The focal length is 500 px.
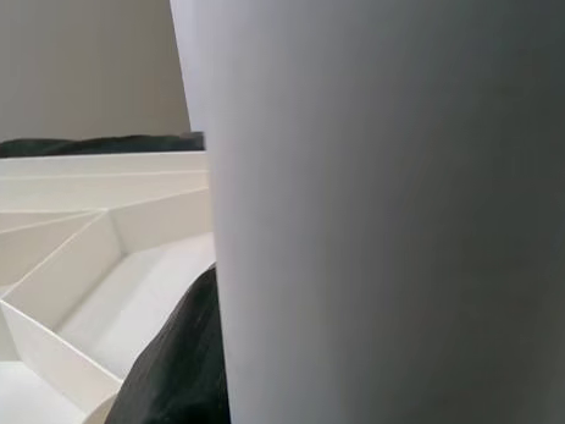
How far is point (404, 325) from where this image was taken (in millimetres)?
52

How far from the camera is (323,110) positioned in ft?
0.146

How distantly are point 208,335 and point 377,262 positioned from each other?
0.028m

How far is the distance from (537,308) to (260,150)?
3.3 cm

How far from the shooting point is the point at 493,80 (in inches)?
1.61

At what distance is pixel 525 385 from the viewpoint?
0.055m

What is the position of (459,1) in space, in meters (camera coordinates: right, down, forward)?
(0.015, -0.017, 0.039)

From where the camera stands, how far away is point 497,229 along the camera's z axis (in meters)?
0.046

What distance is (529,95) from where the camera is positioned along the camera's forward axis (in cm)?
4.1

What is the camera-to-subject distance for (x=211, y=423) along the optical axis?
60 millimetres

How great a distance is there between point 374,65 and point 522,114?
1.4 cm

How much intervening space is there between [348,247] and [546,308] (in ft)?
0.074

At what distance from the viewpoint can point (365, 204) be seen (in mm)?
47

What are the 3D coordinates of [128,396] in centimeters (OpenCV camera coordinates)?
(-1.9, 2.3, 6.2)

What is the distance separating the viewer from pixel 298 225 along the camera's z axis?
1.97 inches

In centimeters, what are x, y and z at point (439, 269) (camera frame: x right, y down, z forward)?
(1.6, 0.6, 4.9)
